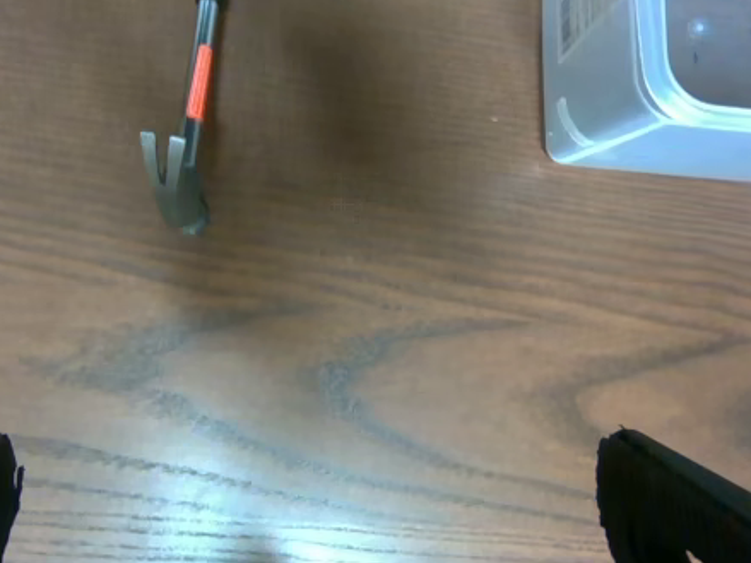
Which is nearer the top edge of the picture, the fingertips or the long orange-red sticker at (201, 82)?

the long orange-red sticker at (201, 82)

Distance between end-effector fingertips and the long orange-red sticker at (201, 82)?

about 18.6 centimeters

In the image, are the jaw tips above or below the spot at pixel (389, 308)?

below

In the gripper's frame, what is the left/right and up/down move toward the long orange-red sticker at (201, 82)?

left 5.2 centimeters, then up 3.7 centimeters

